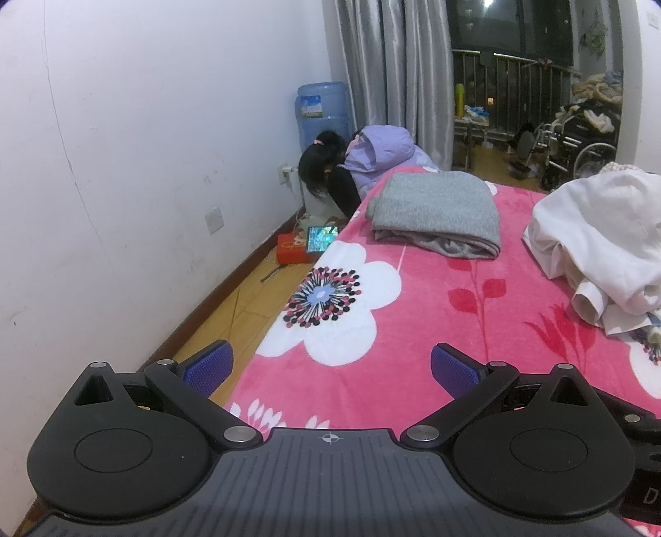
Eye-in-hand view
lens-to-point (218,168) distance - 109 cm
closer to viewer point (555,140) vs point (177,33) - point (177,33)
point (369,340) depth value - 38 cm
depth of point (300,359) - 37 cm
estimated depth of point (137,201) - 80 cm
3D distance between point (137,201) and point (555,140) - 234 cm
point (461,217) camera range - 50 cm
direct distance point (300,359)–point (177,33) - 108 cm
